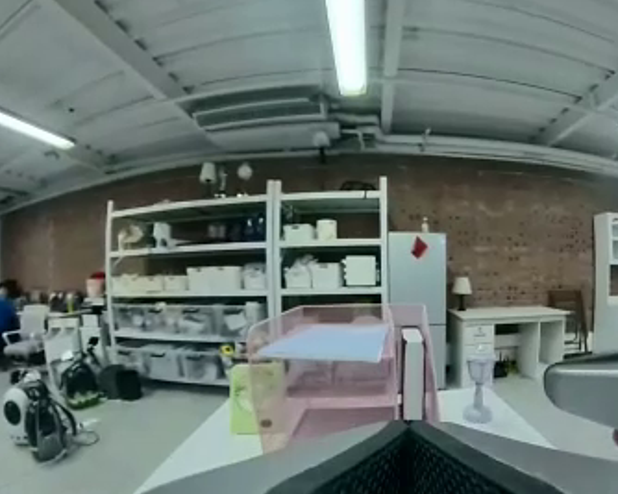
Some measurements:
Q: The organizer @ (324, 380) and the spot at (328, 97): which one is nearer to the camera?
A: It's the organizer @ (324, 380).
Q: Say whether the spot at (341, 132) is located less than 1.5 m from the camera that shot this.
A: Nope.
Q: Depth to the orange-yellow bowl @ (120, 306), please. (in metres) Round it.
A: I can't tell, because I don't see any orange-yellow bowl.
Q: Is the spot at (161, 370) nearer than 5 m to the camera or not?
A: Yep.
